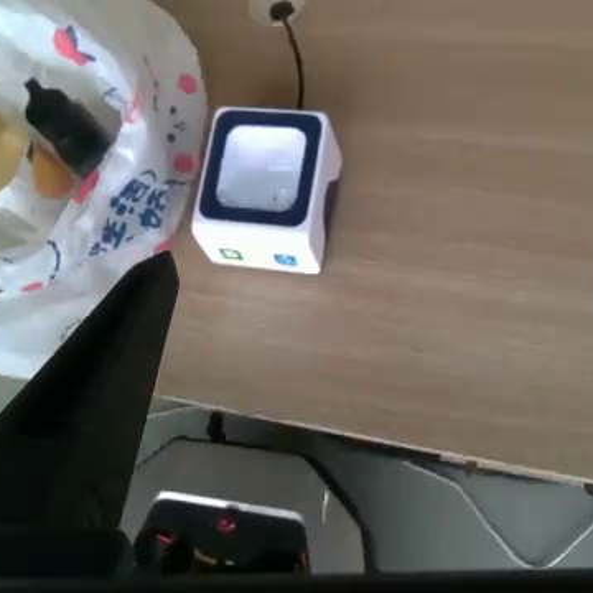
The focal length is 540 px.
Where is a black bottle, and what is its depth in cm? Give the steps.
Location: (60, 117)
Endpoints: (46, 139), (83, 106)
Size in pixels = √((83 - 46)² + (139 - 106)²) = 50 px
Actual size ≈ 3.5 cm
Depth = focal length × actual size / size in pixels = 540 × 3.5 / 50 = 37.8 cm
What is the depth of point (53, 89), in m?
0.37
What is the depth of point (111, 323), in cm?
9.5
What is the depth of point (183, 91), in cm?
47.1
